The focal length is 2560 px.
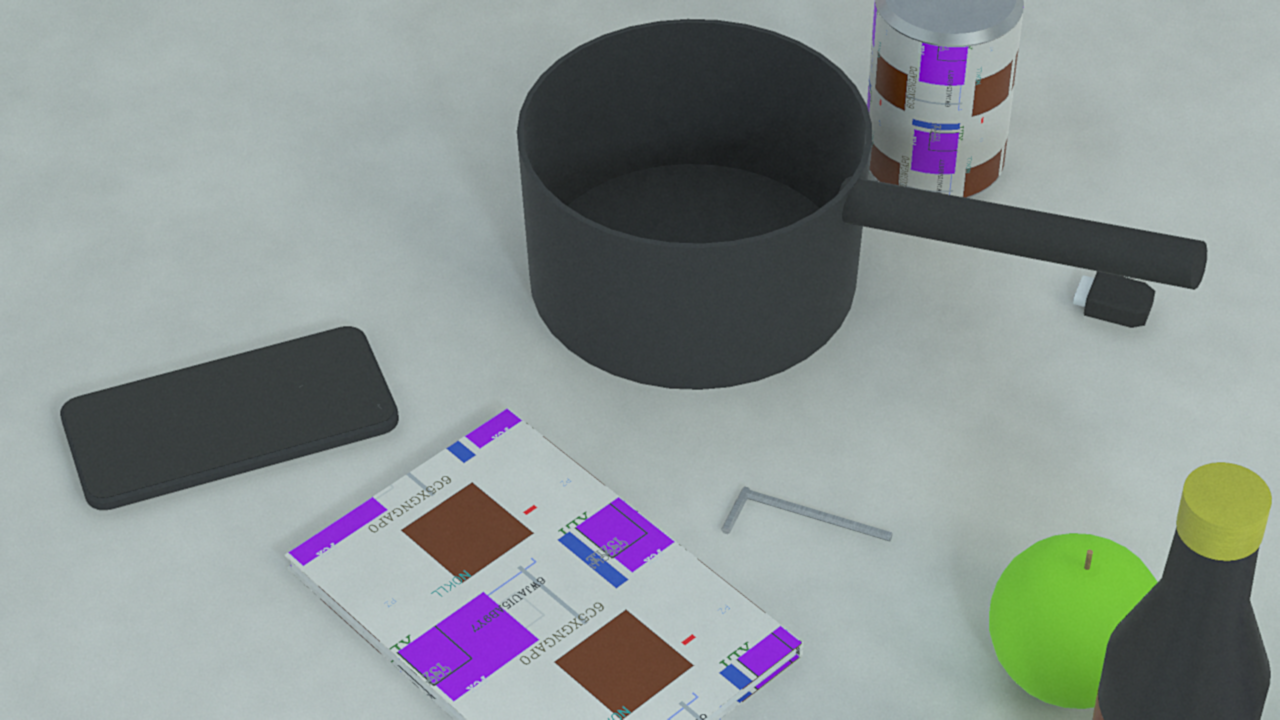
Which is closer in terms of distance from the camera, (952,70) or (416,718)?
(416,718)

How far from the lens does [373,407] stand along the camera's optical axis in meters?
1.213

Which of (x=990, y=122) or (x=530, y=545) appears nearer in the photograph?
(x=530, y=545)

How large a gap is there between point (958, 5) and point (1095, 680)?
37.3 centimetres

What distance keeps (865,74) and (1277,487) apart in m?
0.350

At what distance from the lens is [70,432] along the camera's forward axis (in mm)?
1203

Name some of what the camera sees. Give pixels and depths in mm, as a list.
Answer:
- phone [227,417]: 1209 mm
- can [942,92]: 1269 mm

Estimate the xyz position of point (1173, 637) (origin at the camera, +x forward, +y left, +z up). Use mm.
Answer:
(904, -189, -98)

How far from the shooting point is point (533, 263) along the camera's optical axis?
1.247 metres

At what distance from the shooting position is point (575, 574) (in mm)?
1137

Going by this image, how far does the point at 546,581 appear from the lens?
1134mm

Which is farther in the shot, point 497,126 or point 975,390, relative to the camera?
point 497,126

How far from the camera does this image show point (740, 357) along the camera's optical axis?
1.219 metres

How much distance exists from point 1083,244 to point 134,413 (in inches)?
17.69

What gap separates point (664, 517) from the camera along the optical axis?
117.3 cm

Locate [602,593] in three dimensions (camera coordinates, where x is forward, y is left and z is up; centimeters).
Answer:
(112.9, 1.7, -10.3)

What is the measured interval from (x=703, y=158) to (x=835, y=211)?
167 mm

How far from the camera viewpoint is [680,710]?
3.554ft
